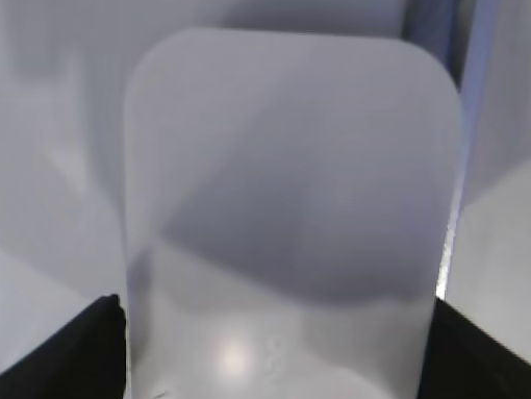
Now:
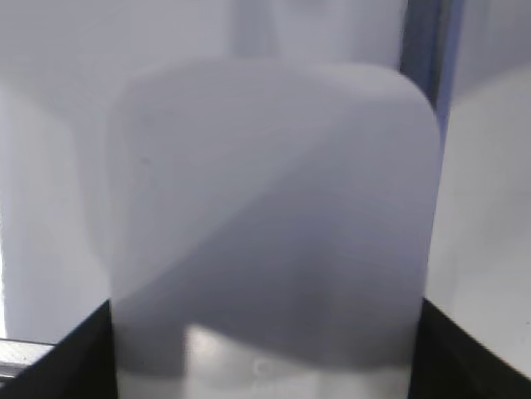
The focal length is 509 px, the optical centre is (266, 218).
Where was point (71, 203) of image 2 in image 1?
out of view
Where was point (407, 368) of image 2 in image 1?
on the gripper
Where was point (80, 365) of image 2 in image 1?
on the gripper
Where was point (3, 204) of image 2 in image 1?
out of view
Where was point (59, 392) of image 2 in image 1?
on the gripper
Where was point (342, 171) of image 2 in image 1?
out of view
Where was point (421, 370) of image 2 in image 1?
on the gripper
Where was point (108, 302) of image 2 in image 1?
on the gripper
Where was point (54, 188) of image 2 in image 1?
out of view
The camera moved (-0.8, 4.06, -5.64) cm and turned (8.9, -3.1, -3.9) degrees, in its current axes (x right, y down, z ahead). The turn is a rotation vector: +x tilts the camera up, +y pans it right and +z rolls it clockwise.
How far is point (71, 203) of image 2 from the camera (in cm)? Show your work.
Match in image 1: out of view, so can't triangulate
Depth ≈ 20.1 cm
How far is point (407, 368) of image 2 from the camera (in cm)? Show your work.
Match in image 1: it moves with the camera, so can't triangulate
Depth ≈ 10.5 cm
